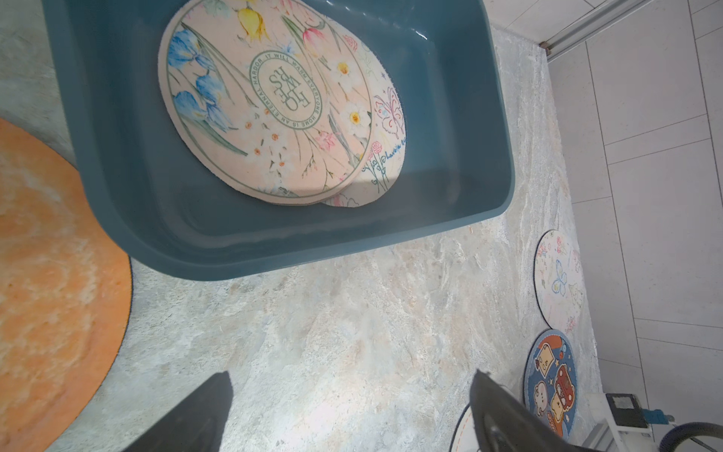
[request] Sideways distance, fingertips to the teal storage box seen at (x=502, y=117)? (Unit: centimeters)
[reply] right 16.0
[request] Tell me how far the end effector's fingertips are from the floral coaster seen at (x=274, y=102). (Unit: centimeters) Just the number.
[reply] 19.7
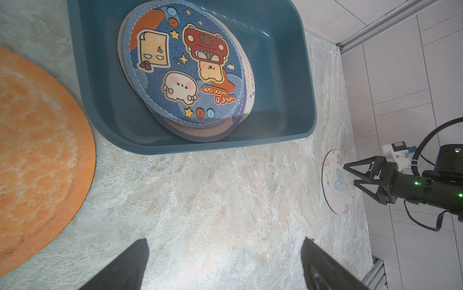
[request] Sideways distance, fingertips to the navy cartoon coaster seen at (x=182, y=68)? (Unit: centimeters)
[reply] left 6.3
